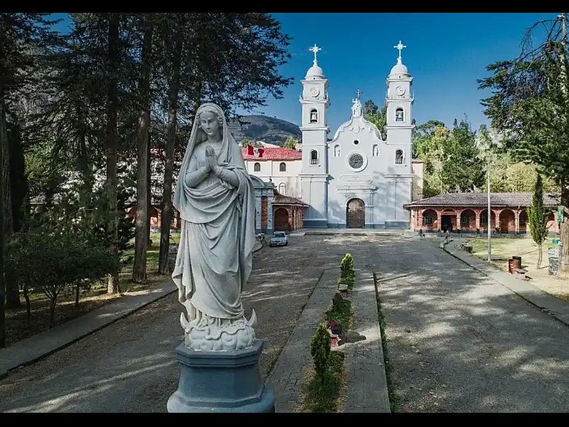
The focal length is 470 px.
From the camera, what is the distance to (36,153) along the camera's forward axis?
1927 cm

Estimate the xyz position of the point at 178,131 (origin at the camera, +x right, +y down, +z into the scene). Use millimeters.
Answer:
(-5138, -4001, 22805)

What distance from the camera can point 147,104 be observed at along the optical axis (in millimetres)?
15318

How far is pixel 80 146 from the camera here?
1578 centimetres

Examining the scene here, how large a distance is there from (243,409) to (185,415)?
1.28 meters

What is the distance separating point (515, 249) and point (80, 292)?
28018 mm

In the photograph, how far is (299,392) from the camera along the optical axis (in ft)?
22.9

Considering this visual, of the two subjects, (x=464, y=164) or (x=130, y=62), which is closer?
(x=130, y=62)

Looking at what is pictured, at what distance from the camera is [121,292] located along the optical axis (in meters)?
16.2

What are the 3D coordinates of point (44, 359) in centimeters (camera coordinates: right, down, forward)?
(-467, 283, 917)

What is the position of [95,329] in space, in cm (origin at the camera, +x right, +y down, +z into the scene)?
(-453, 279, 1128)

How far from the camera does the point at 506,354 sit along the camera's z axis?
9.03 meters

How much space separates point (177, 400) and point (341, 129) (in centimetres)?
5152

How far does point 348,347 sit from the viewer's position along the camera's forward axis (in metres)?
9.45

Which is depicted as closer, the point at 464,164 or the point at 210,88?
the point at 210,88

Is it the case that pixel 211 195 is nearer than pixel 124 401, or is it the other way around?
pixel 211 195

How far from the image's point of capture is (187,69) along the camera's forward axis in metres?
17.9

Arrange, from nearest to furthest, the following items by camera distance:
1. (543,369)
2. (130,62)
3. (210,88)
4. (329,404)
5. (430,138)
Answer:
(329,404)
(543,369)
(130,62)
(210,88)
(430,138)

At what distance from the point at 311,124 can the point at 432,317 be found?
42607 mm

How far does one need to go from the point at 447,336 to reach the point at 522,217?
40805 millimetres

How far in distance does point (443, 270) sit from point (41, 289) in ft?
55.6

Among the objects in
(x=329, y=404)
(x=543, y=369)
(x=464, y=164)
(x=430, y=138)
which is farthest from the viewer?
(x=430, y=138)

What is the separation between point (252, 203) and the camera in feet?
15.9
